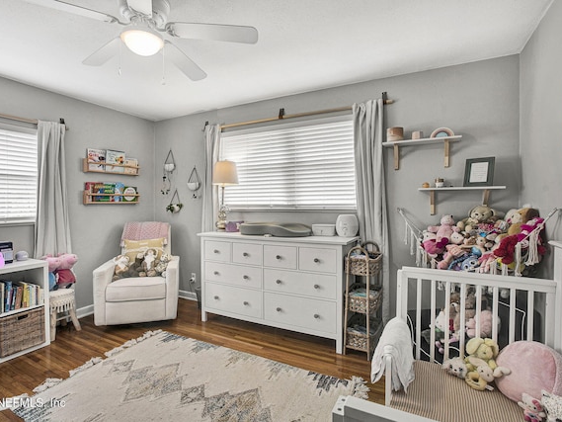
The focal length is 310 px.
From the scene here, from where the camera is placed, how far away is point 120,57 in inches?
95.5

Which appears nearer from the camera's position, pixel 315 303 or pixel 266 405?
pixel 266 405

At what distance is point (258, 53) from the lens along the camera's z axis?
94.9 inches

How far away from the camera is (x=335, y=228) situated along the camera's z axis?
9.80 ft

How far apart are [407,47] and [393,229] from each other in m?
1.48

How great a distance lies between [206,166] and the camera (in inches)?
148

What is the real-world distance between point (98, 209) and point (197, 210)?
1144 millimetres

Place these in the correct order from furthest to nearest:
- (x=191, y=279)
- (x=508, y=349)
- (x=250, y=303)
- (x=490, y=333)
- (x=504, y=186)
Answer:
(x=191, y=279)
(x=250, y=303)
(x=504, y=186)
(x=490, y=333)
(x=508, y=349)

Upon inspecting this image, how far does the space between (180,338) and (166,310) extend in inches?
15.1

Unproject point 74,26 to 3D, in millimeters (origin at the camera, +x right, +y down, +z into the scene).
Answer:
(-1346, -1202, 1972)

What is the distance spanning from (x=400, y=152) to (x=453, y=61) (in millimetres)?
810

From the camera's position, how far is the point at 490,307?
2135 millimetres

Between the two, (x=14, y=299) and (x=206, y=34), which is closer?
(x=206, y=34)

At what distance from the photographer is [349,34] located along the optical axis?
2139 mm

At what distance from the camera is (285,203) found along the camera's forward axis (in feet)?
11.1

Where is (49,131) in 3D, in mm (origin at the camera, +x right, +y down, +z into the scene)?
(-2352, -803, 3073)

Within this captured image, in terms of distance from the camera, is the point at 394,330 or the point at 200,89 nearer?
the point at 394,330

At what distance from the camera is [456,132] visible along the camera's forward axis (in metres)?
2.61

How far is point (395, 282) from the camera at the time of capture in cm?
282

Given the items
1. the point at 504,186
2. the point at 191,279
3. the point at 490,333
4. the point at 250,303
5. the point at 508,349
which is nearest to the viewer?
the point at 508,349

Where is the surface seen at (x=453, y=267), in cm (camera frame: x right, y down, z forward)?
(125, 41, 227)

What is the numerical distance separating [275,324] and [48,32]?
2.86 meters

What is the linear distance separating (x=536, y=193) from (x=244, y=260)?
2.33 m
